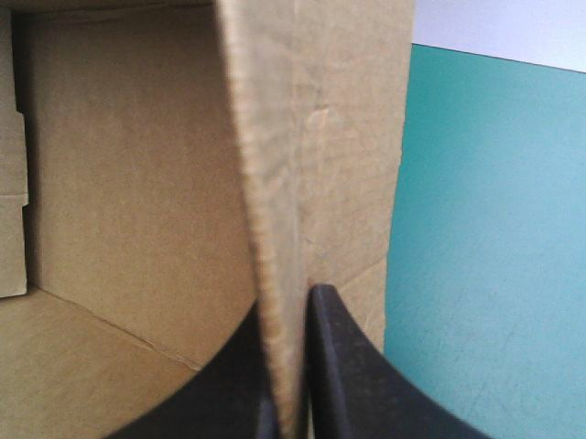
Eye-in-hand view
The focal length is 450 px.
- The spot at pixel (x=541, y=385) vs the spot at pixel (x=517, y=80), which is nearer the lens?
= spot at pixel (x=541, y=385)
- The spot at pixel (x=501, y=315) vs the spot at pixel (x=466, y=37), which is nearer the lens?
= spot at pixel (x=501, y=315)
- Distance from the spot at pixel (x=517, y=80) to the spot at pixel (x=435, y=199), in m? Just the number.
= 0.180
